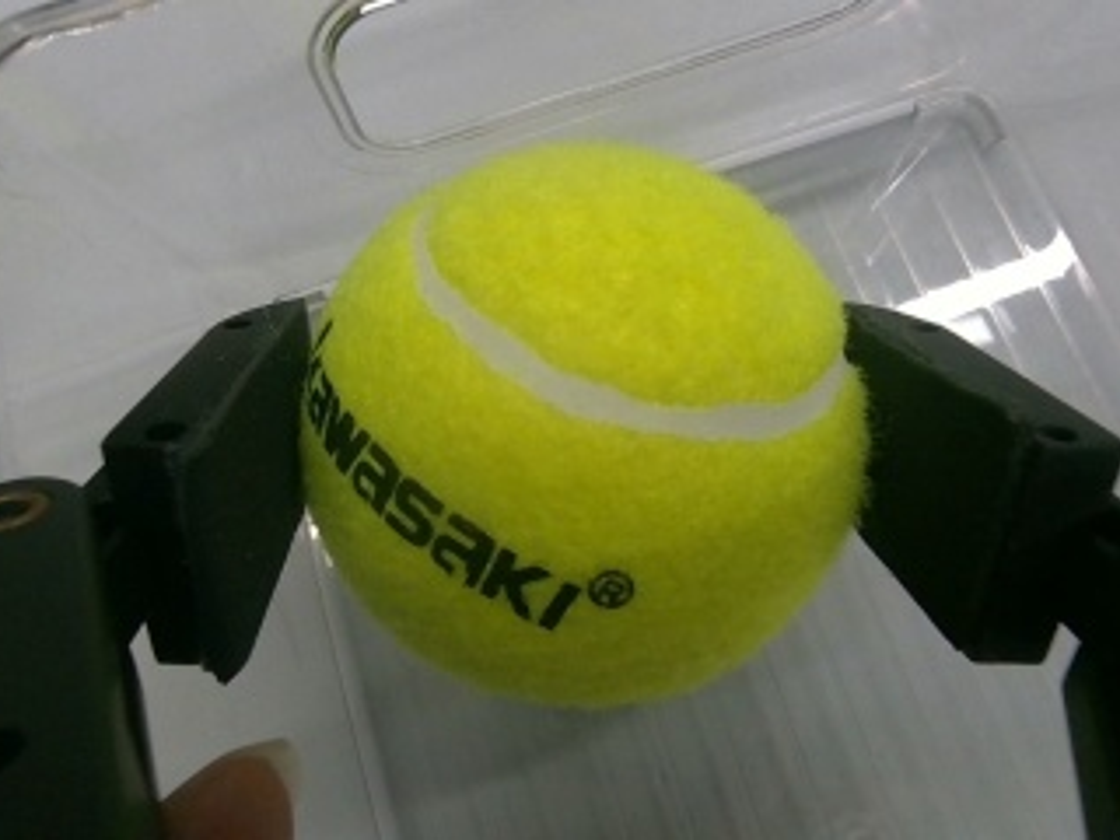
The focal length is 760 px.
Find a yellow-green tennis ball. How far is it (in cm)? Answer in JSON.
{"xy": [586, 428], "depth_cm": 7.8}
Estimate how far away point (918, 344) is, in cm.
9.3
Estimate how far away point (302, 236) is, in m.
0.153
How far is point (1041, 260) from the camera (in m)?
0.139
